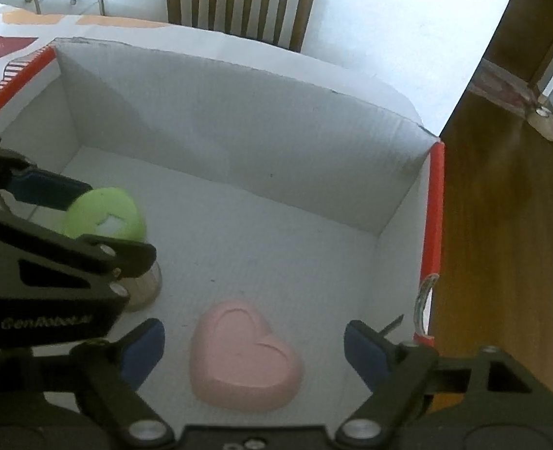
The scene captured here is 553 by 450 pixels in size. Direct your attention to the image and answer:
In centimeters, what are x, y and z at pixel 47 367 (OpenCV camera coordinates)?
(-5.7, 3.5, 7.2)

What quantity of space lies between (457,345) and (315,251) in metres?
1.06

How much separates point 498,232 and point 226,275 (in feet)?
4.89

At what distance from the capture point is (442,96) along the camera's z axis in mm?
1060

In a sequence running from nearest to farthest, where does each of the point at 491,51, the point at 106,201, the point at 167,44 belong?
the point at 106,201 → the point at 167,44 → the point at 491,51

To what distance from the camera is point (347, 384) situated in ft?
0.69

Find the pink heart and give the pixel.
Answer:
(246, 358)

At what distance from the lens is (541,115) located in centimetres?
183.5

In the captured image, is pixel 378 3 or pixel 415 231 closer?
pixel 415 231

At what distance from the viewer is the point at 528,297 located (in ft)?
3.92

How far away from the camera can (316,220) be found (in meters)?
0.28

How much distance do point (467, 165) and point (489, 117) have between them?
0.58 m

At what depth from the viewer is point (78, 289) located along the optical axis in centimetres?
9.3

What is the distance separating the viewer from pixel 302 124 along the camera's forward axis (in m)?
0.22

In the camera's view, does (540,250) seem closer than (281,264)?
No

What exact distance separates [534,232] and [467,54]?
0.96 m

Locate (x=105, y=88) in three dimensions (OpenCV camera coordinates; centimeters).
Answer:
(-12.5, -10.3, 23.4)

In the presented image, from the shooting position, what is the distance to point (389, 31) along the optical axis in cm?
93.8
